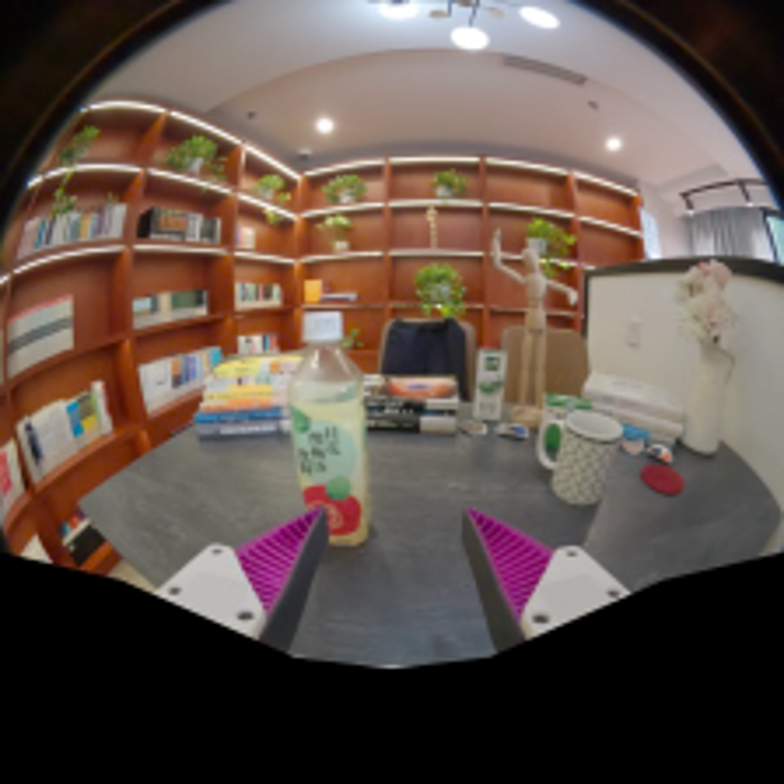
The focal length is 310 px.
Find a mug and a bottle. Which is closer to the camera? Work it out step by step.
Mug: pixel (582, 453), depth ≈ 31.7 cm
Bottle: pixel (327, 449), depth ≈ 24.9 cm
Compare the depths: 24.9 < 31.7
Closer: bottle
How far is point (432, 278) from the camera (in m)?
2.172
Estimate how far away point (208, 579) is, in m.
0.068
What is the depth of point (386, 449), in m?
0.506
